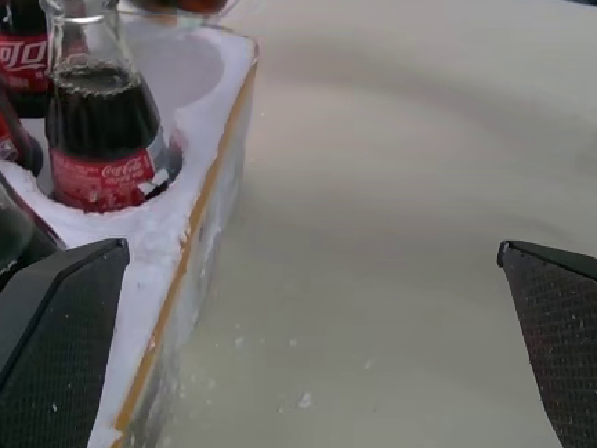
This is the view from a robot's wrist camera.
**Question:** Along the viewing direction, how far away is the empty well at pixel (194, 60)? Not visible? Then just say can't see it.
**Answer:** 0.299 metres.

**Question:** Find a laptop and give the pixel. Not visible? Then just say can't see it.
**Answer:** can't see it

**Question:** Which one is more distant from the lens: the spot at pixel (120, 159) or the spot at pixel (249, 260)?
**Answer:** The spot at pixel (249, 260) is deeper.

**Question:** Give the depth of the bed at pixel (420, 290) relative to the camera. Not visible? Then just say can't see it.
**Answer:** can't see it

